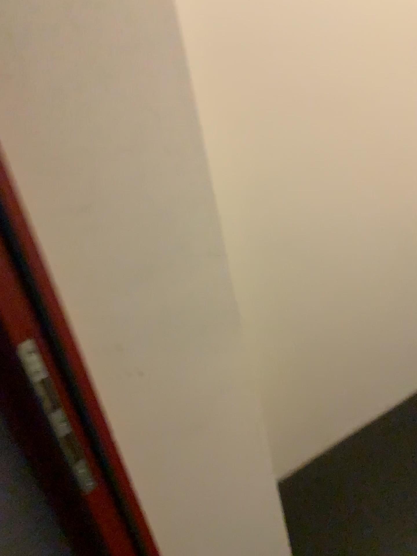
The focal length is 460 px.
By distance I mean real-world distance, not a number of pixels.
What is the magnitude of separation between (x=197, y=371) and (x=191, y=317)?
93mm

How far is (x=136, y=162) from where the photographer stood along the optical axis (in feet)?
1.94

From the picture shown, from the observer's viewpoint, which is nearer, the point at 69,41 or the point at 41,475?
the point at 69,41

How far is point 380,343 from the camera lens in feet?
5.28

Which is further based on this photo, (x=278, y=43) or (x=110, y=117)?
(x=278, y=43)

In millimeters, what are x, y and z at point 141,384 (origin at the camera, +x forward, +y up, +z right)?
(646, -157, -93)

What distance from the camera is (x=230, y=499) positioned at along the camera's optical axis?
86 centimetres

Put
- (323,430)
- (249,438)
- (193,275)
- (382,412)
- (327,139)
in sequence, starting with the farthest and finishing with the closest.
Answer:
(382,412) → (323,430) → (327,139) → (249,438) → (193,275)

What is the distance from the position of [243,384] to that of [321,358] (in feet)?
2.37

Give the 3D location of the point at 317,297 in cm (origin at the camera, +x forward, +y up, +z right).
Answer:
(140, -8, 33)

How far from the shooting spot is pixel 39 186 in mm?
495

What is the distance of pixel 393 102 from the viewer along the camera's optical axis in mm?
1318

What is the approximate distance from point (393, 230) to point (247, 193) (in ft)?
1.89

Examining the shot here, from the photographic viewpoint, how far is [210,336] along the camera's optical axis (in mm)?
744

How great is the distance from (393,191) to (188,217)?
3.19ft

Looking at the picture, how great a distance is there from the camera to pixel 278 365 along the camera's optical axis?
1.40 m

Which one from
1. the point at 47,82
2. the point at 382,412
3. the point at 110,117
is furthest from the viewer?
the point at 382,412

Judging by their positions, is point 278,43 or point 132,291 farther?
point 278,43

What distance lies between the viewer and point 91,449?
0.58m

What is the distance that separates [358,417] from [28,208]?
152cm

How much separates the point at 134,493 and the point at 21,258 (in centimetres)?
39

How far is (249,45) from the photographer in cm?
107

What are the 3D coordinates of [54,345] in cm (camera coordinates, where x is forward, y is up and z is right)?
(51, -8, -17)
